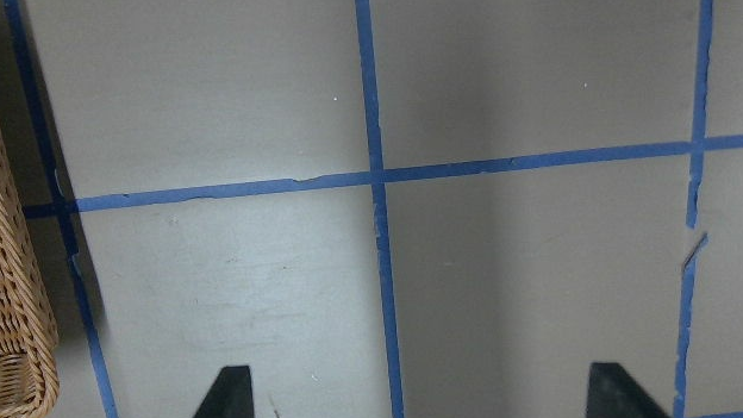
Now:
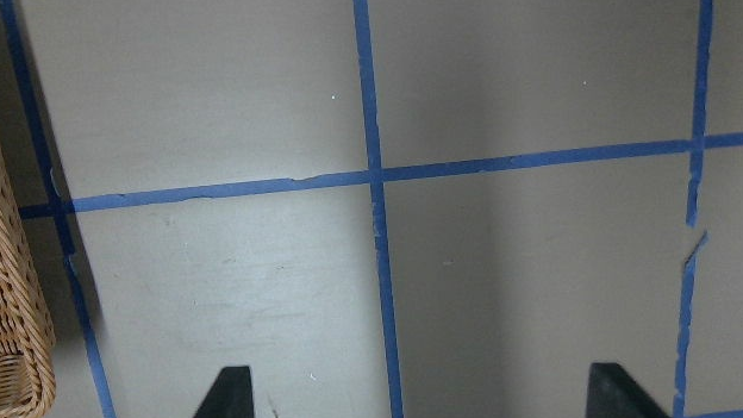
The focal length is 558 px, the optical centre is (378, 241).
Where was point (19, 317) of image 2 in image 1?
[23, 316]
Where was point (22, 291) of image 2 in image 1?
[26, 290]
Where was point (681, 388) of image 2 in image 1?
[681, 390]
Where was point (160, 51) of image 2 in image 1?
[163, 53]
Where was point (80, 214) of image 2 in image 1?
[83, 214]
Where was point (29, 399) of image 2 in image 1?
[32, 398]
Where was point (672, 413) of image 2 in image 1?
[672, 414]
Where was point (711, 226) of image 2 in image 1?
[711, 228]
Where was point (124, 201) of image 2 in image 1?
[127, 201]
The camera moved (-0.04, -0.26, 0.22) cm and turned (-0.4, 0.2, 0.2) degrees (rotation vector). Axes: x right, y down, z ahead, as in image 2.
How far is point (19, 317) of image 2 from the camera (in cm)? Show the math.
In image 1: (23, 316)
Lens distortion: small
With the camera's turn undone = (23, 316) rotated by (0.4, -0.2, -0.2) degrees = (21, 313)
Disparity in y = 313 − 317 = -4 px, too small to triangulate
Depth by eye ≈ 38.6 cm
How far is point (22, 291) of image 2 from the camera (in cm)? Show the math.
In image 1: (26, 290)
Lens distortion: small
With the camera's turn undone = (26, 290) rotated by (0.4, -0.2, -0.2) degrees = (24, 287)
Disparity in y = 287 − 291 = -4 px, too small to triangulate
Depth by eye ≈ 38.5 cm
